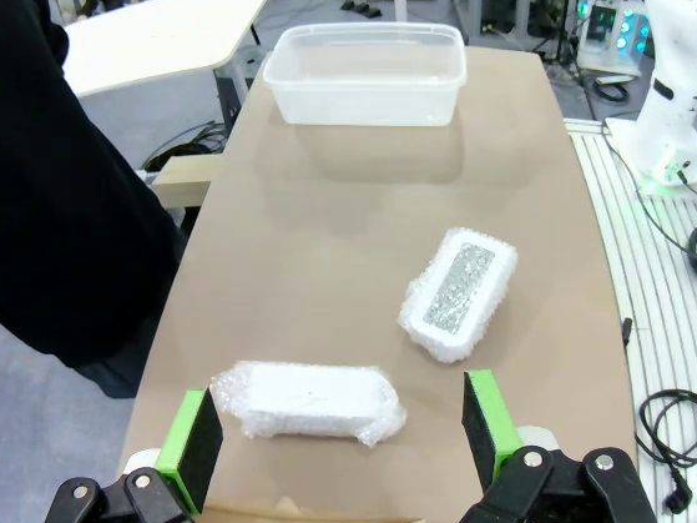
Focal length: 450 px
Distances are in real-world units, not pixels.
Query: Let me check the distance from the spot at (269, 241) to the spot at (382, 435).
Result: Best guess: 32.7 cm.
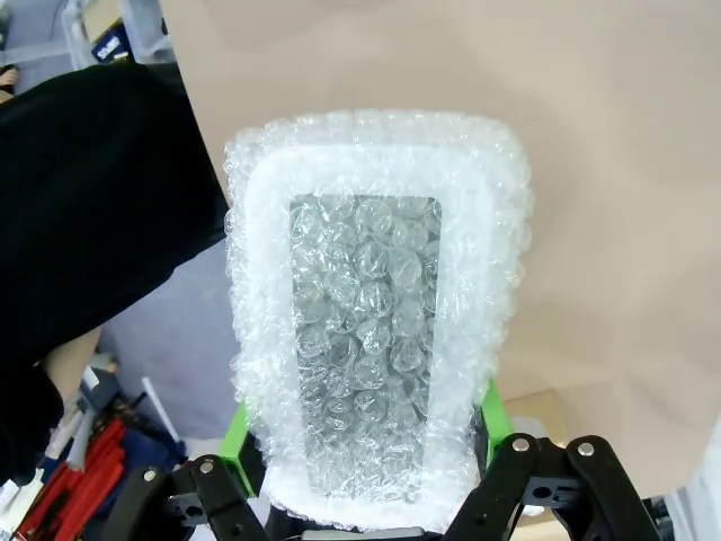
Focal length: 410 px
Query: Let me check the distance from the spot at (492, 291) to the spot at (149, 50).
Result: Best guess: 152.8 cm.
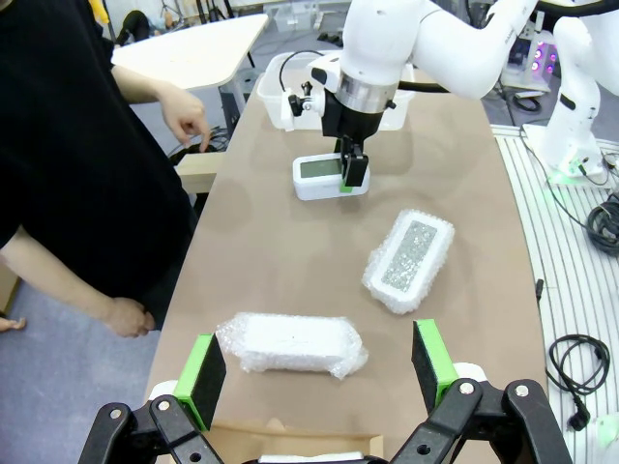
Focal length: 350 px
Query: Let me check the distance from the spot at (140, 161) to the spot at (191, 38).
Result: Best guess: 95.7 cm.
